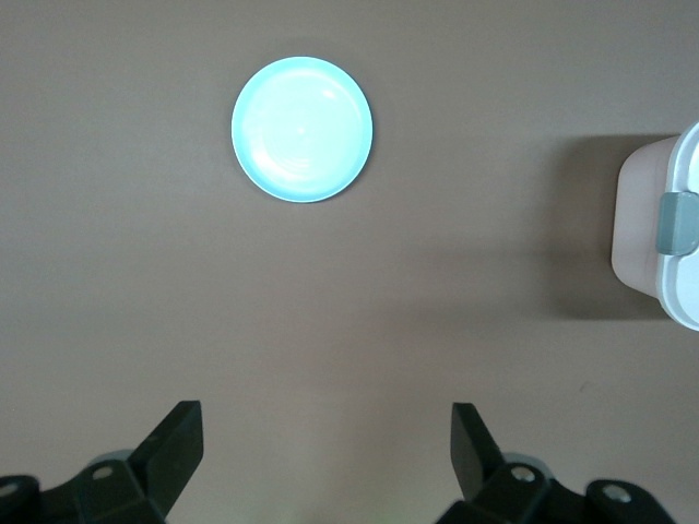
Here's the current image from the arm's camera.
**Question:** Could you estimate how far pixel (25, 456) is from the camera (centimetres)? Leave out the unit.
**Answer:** 64.6

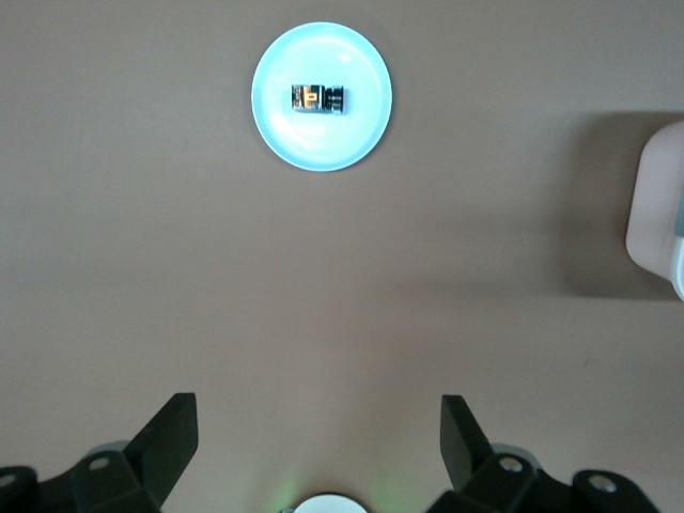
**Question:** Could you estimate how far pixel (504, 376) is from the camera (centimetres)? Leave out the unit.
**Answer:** 63.4

